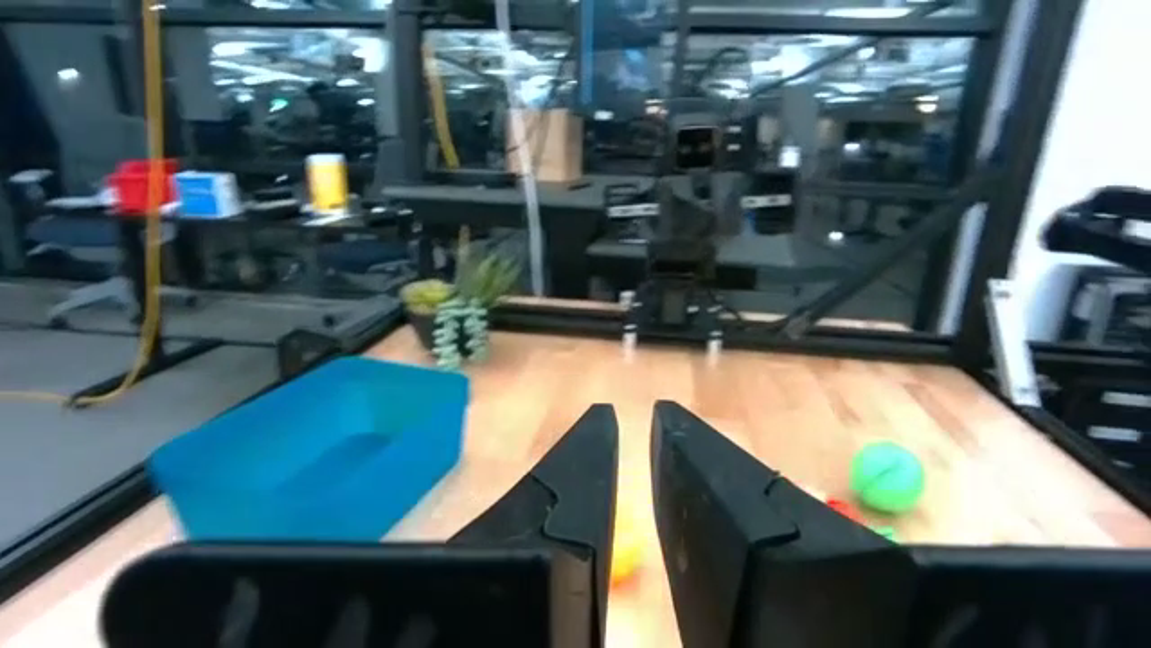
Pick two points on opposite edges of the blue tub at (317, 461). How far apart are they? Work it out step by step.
Physical span: about 19.2 cm
Edge pixels: (157, 450), (459, 450)
Span in the image = 459 - 157 = 302 px
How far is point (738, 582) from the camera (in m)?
0.062
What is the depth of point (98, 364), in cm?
274.8
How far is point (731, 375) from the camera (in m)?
0.658
